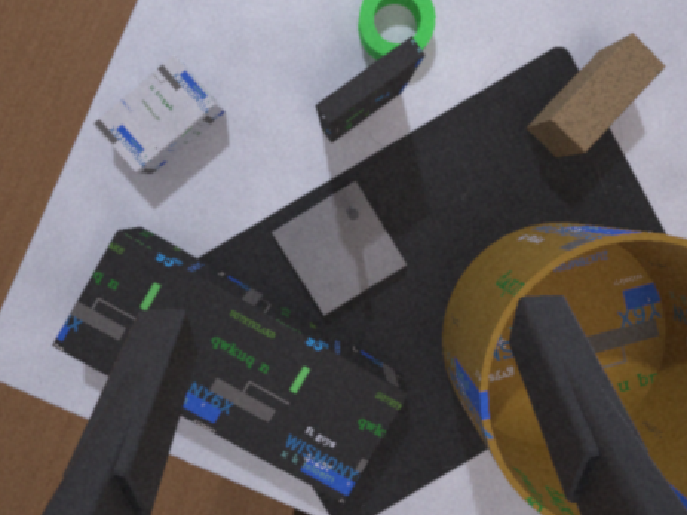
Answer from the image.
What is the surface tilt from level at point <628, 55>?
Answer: Approximately 0°.
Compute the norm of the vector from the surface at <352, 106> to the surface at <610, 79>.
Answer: Approximately 176mm.
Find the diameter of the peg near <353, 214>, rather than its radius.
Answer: Approximately 6mm.
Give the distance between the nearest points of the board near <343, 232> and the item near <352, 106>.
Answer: Approximately 31mm.
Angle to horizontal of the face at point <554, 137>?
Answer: Approximately 90°.
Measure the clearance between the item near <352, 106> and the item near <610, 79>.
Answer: Approximately 93mm.
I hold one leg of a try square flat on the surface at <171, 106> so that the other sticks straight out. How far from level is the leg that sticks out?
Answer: Approximately 90°.
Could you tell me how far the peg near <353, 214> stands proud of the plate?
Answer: Approximately 70mm.
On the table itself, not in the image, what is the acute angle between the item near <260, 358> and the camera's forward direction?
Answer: Approximately 55°.
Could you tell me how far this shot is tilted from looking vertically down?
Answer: Approximately 7°.
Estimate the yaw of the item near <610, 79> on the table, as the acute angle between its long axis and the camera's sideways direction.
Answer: Approximately 47°.
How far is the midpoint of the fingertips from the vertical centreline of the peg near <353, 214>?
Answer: Approximately 17mm.
